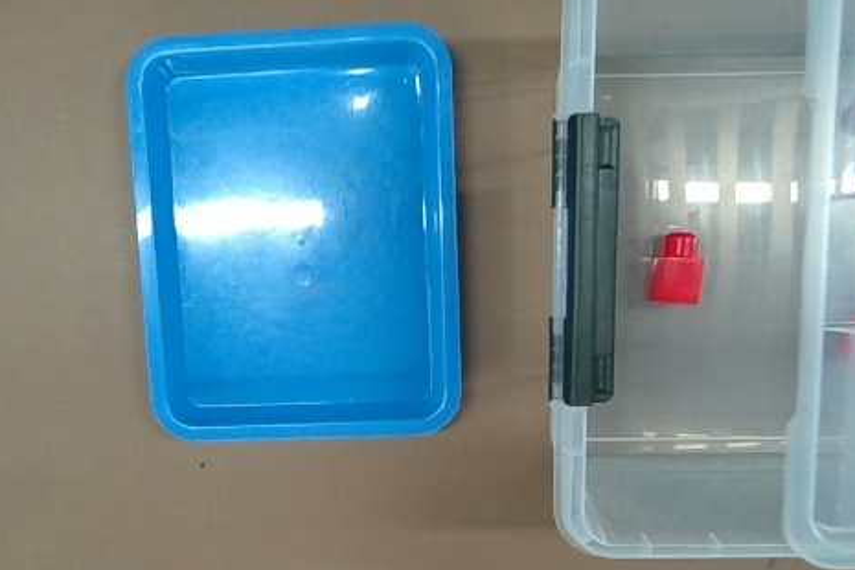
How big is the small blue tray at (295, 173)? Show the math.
True span ~ 32.8 cm
Edge pixels: (288, 32), (303, 436)
Span in pixels = sqrt((303 - 288)**2 + (436 - 32)**2) = 404 px
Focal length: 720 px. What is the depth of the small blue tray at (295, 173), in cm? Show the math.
Distance = focal length * true span / span in pixels = 720 * 32.8 / 404 = 58.5 cm
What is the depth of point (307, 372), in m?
0.63
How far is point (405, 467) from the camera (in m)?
0.64
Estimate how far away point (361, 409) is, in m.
0.62
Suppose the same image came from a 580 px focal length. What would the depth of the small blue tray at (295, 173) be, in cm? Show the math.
Distance = focal length * true span / span in pixels = 580 * 32.8 / 404 = 47.1 cm
